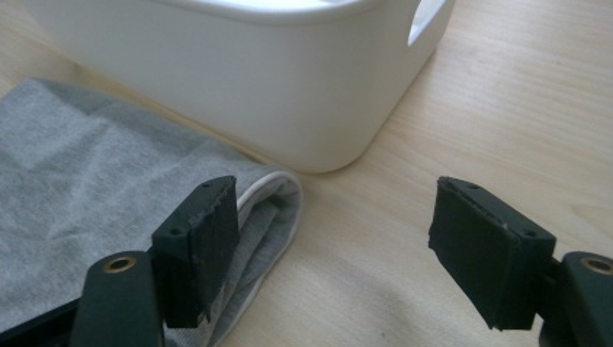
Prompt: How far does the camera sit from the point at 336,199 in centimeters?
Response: 16.4 centimetres

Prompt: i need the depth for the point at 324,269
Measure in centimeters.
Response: 14.4 centimetres

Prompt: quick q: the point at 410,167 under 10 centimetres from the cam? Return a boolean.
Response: False

